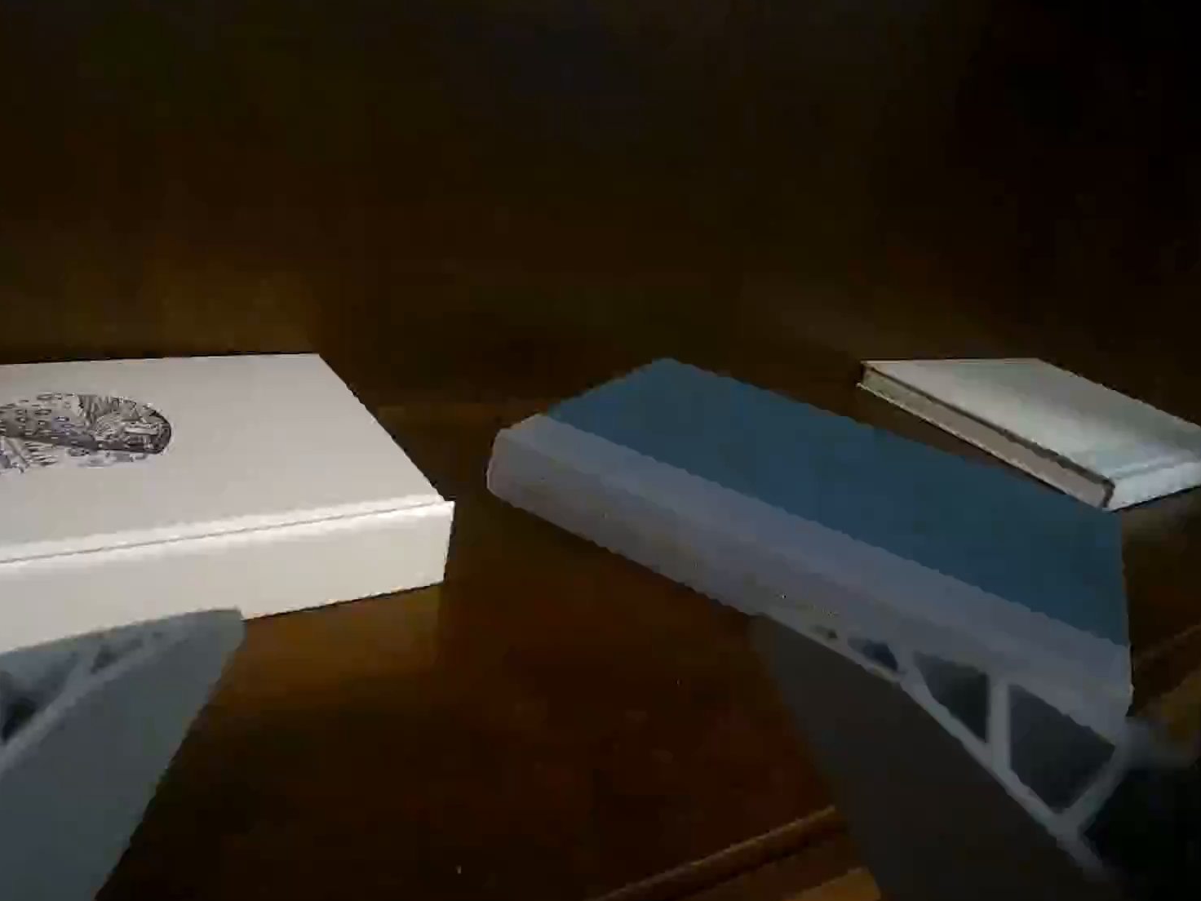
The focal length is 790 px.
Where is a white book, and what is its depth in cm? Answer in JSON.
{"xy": [1101, 445], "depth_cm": 46.0}
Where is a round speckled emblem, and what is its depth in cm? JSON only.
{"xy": [56, 428], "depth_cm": 28.0}
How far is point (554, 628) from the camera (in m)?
0.27
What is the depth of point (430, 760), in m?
0.21
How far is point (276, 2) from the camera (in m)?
0.32
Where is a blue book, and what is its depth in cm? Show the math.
Pixel: (919, 557)
Endpoints: (510, 427), (1126, 630)
Span in the image = √((1126 − 510)² + (630 − 427)²) = 649 px
Real span ≈ 24.1 cm
Depth = focal length × real span / span in the image = 790 × 24.1 / 649 = 29.3 cm
